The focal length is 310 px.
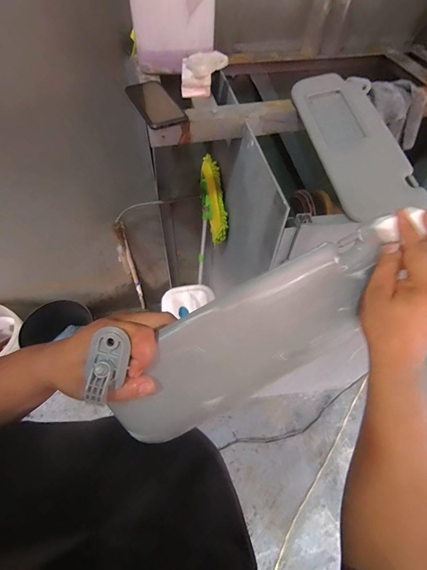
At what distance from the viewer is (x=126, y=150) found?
115.3cm

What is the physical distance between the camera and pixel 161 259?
144.3cm

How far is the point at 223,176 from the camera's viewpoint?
925mm

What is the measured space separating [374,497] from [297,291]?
0.210m

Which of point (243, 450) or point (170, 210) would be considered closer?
point (170, 210)

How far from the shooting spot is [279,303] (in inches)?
13.26

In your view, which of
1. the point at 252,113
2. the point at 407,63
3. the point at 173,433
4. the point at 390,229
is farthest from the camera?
the point at 407,63

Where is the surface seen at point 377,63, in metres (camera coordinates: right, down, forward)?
(0.468, -0.630, 0.879)

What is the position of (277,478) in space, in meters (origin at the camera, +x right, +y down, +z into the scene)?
(0.280, 0.852, 1.360)

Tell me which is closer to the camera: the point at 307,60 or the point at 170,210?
the point at 307,60

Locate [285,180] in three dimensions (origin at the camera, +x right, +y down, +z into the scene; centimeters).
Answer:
(23.6, -34.2, 101.1)

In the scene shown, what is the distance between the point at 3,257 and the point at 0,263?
0.031 meters

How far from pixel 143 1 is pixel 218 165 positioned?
40.7 cm

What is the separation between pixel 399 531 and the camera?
0.904 ft

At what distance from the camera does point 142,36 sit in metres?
0.685

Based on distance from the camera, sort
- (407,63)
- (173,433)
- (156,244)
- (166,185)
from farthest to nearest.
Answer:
(156,244) > (166,185) > (407,63) > (173,433)

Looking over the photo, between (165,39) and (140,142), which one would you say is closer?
(165,39)

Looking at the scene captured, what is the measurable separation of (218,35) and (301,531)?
5.753ft

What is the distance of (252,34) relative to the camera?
80.0 centimetres

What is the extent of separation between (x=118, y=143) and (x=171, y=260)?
0.532m

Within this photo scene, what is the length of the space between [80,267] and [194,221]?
565mm

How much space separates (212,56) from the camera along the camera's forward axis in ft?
2.160

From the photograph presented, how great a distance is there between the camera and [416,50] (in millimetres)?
864
